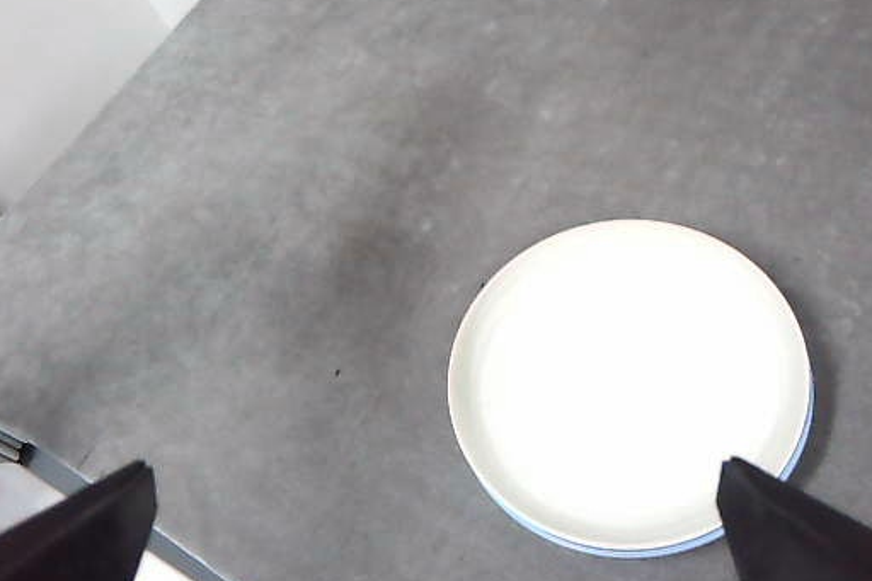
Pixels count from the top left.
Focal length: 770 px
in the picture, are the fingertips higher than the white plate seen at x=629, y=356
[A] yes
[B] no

B

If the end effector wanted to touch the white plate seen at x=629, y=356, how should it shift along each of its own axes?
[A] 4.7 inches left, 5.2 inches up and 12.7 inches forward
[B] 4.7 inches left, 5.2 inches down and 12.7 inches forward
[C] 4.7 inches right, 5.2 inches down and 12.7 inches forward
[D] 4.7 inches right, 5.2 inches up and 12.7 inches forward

C

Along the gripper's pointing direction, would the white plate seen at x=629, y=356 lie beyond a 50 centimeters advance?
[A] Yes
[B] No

B

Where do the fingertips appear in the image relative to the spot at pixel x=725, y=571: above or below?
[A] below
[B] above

B

